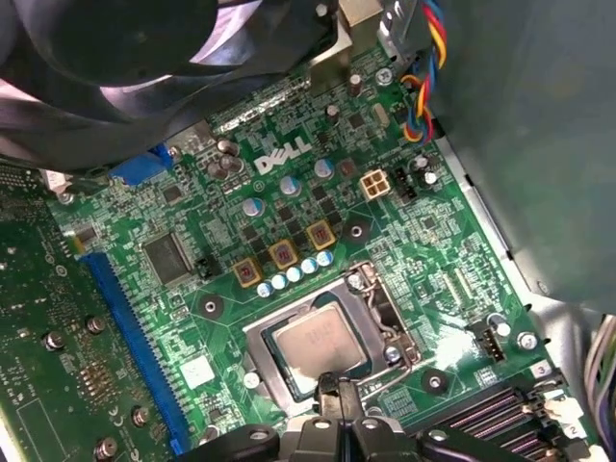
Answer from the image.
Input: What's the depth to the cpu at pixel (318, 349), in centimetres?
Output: 16.7 centimetres
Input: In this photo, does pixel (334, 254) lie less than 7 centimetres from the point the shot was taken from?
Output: no
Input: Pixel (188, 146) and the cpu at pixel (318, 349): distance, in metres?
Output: 0.107 metres
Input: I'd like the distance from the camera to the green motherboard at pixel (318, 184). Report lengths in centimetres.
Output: 17.4 centimetres
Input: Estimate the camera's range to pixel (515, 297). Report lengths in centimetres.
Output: 16.8 centimetres
